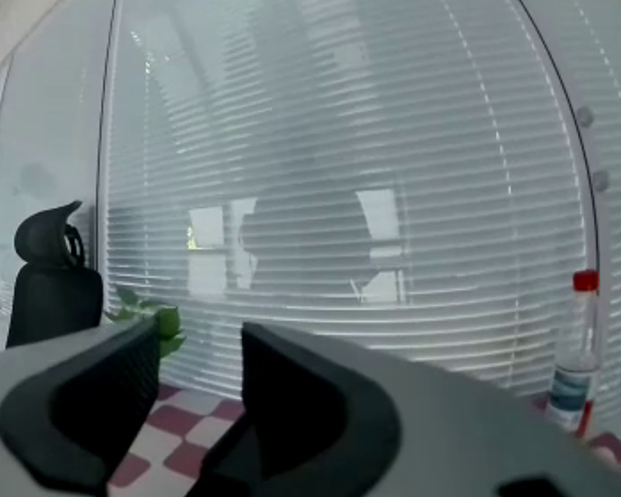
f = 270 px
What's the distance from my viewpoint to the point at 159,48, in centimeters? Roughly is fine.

Around 53 cm.

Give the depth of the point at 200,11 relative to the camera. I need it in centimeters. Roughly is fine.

It's roughly 51 cm from the lens.

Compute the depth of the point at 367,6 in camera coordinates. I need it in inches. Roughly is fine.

Around 18 in.

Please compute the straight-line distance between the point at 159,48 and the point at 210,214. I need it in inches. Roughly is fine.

Estimated: 20 in.

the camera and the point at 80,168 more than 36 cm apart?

Yes

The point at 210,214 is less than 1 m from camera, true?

Yes

